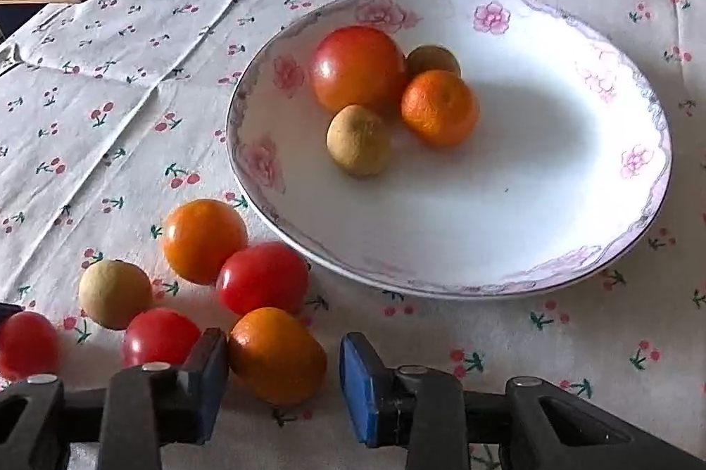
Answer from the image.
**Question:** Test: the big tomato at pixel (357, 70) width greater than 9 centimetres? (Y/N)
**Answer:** N

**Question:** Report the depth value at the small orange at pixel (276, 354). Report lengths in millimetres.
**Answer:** 134 millimetres

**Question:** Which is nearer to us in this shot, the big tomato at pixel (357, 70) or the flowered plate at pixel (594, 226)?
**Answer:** the flowered plate

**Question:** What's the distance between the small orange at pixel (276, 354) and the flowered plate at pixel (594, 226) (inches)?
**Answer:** 4.9 inches

